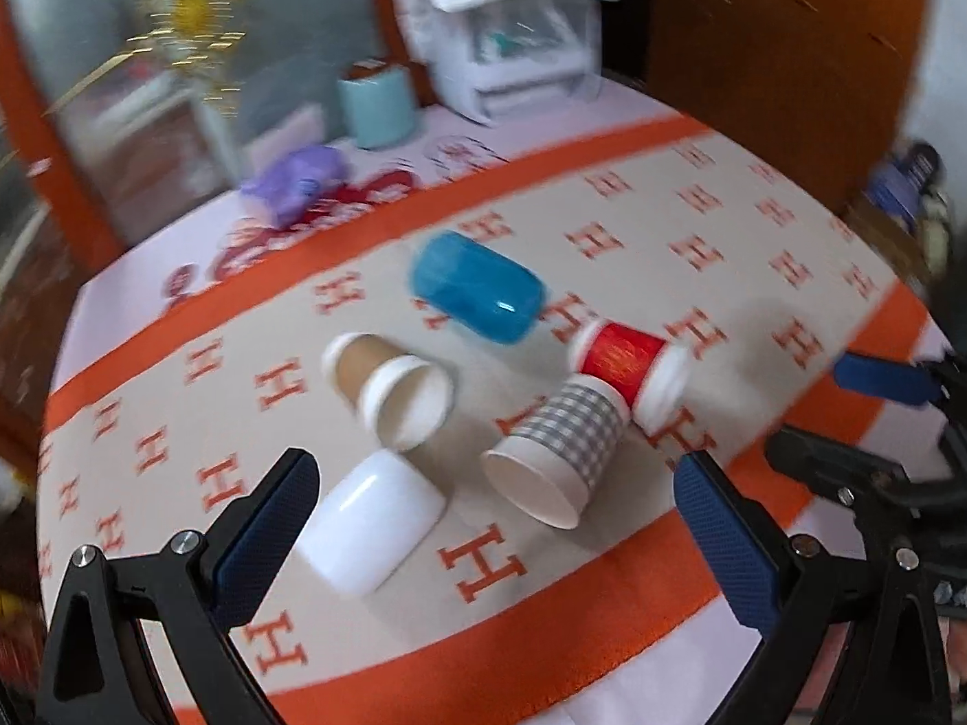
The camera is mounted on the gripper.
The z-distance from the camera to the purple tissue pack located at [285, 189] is 484 millimetres.
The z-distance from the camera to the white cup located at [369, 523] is 229 millimetres.
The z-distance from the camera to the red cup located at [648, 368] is 266 millimetres.
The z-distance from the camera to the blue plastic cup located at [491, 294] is 336 millimetres.
